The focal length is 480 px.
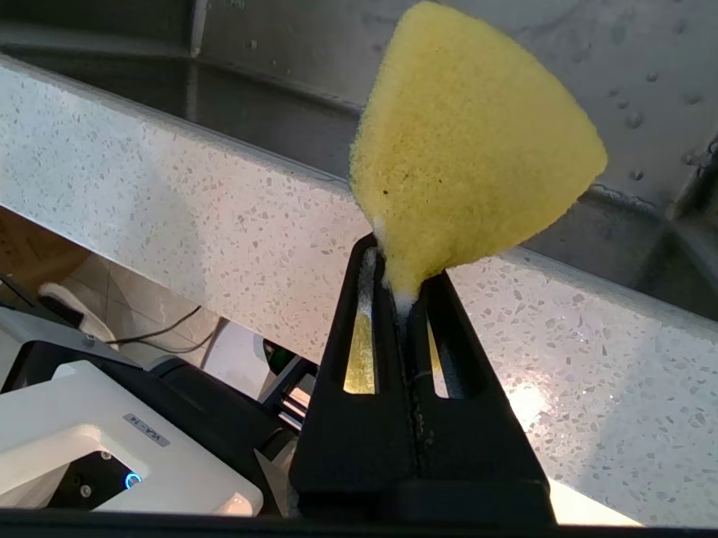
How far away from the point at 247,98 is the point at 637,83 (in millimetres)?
311

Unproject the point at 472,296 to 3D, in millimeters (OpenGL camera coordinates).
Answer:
(53, -13, -233)

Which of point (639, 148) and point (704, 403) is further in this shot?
point (639, 148)

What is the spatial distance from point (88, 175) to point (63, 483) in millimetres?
273

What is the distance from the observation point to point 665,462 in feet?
0.725

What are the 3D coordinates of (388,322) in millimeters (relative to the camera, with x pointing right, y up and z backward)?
(6, -12, -112)

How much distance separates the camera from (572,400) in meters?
0.229

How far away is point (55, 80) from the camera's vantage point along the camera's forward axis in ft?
0.958

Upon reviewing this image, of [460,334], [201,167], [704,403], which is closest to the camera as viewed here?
[460,334]

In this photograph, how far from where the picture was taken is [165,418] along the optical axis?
0.398m

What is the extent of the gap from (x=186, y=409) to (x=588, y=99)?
420mm

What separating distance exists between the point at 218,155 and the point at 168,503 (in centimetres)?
22.4

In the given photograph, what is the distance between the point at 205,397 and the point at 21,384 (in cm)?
15.5

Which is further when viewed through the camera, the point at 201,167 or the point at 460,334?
the point at 201,167

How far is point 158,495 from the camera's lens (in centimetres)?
30.9

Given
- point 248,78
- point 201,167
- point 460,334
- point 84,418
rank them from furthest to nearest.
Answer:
point 248,78 > point 84,418 > point 201,167 > point 460,334

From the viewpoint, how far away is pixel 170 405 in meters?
0.407

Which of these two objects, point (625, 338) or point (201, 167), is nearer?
point (625, 338)

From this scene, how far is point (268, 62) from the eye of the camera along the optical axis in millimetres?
465

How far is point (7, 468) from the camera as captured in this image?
284 millimetres

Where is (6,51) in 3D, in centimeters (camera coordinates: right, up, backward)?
(-24.4, 15.0, -32.5)

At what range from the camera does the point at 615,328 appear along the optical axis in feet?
0.700

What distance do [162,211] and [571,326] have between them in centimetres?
23.2
